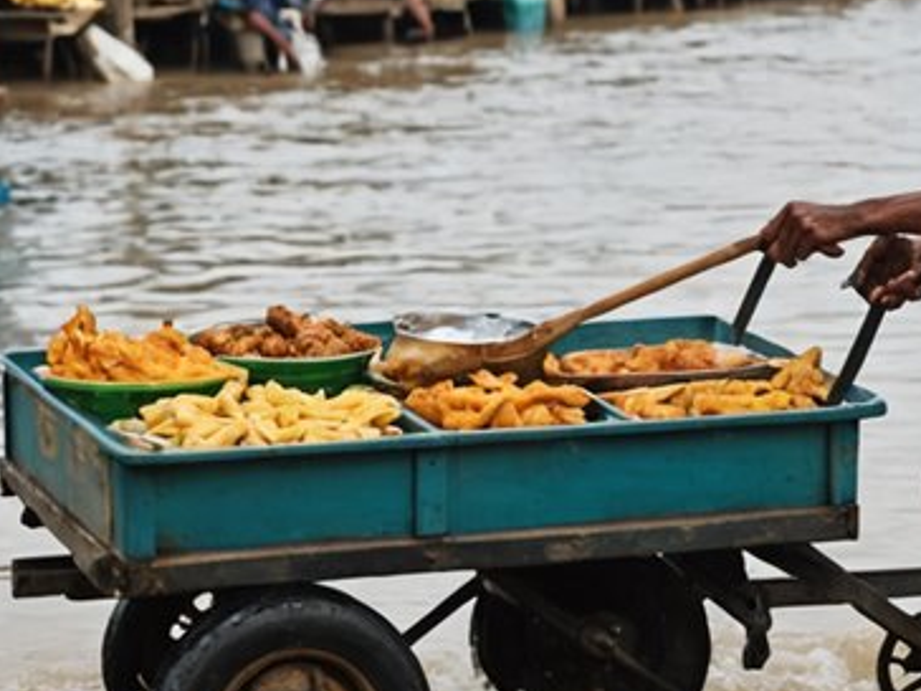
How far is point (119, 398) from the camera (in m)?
5.633
